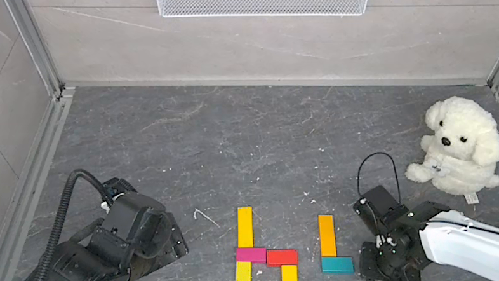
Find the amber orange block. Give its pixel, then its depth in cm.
(329, 246), 92.4 cm
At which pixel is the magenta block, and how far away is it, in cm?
(243, 254), 92.4 cm
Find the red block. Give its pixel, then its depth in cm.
(274, 258), 92.4 cm
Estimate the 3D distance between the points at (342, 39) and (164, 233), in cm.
71.2
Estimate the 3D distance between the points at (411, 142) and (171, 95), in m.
0.61
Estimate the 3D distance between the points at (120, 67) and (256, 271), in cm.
65.4
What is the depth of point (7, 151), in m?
1.04
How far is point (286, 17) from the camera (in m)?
1.10
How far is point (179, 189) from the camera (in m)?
1.03
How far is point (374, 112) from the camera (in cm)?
117.2
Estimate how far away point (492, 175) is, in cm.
98.3
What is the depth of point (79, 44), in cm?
117.1
